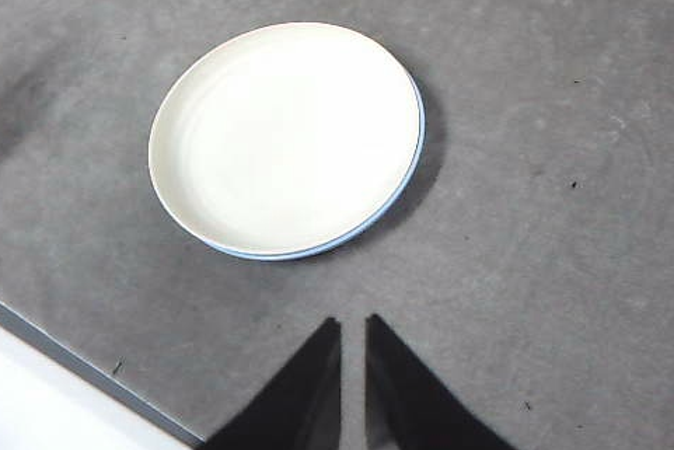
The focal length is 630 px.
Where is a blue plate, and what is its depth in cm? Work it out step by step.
Location: (416, 152)
Edges: (162, 204), (412, 78)
Apparent size = sqrt((412 - 162)**2 + (204 - 78)**2) = 280 px
Physical size ~ 20.3 cm
Depth = focal length * physical size / apparent size = 630 * 20.3 / 280 = 45.7 cm
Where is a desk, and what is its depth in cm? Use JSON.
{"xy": [592, 203], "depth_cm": 41.1}
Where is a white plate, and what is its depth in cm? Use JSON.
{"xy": [286, 136], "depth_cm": 48.7}
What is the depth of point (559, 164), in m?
0.431
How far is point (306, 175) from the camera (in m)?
0.464
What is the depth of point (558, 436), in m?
0.348
